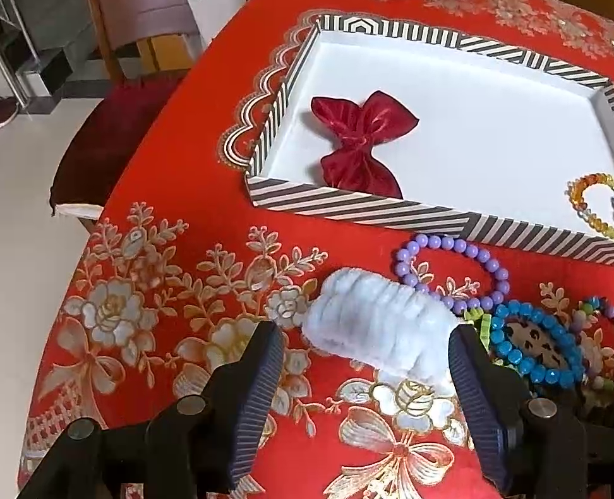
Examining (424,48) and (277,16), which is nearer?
(424,48)

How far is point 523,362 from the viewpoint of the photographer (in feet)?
0.649

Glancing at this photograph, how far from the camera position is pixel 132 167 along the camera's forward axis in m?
0.310

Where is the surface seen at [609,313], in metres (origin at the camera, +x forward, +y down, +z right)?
(0.215, 0.049, 0.215)

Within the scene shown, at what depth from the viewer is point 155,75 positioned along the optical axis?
35.27 inches

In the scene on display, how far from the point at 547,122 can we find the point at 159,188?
359mm

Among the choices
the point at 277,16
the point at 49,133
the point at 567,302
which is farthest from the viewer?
the point at 49,133

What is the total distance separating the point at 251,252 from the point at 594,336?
0.250 meters

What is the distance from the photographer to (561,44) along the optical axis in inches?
15.67

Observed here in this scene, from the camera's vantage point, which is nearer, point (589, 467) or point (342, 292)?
point (589, 467)

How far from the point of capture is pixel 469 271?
0.246 m

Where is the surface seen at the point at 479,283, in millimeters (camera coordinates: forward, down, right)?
(242, 24, 114)

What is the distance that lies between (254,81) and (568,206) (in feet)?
1.016

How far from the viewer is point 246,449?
3.14 inches

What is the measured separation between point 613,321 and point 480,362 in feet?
0.717

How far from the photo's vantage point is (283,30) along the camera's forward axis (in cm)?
40.2

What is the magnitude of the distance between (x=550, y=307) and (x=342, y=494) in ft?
0.602

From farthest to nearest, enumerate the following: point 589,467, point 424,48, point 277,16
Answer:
point 277,16
point 424,48
point 589,467

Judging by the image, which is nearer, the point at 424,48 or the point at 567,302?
the point at 567,302

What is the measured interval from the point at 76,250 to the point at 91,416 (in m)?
1.160

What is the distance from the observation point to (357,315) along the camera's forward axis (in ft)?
0.651

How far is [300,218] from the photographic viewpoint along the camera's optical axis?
0.273m

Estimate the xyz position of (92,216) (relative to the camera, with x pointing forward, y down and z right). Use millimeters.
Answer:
(702, -62, -437)
